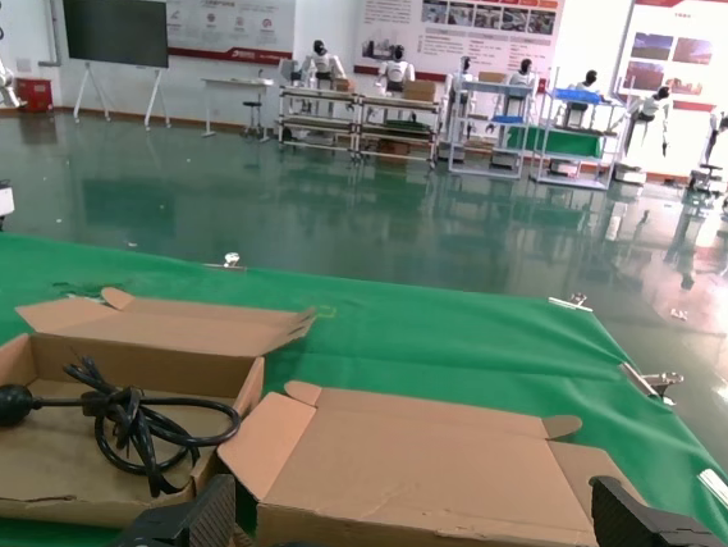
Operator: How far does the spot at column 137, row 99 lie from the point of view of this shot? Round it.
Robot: It's 6.9 metres away.
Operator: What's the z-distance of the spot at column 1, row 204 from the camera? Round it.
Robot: I'd estimate 2.8 metres.
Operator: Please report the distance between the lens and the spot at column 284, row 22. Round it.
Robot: Looks like 6.6 metres.
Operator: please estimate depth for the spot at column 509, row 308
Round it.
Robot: 0.8 metres from the camera.
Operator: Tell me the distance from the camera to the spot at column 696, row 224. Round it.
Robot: 5.2 metres.
